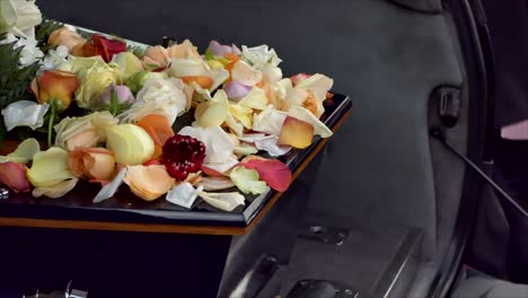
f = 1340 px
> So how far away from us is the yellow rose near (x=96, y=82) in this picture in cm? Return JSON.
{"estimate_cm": 163}
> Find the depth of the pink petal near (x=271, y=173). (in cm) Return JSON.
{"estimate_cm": 160}
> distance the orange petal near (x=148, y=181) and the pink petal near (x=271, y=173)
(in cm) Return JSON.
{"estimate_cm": 16}
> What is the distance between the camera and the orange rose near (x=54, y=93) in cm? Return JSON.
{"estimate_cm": 160}
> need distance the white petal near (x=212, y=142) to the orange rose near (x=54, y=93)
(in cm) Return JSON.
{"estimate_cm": 20}
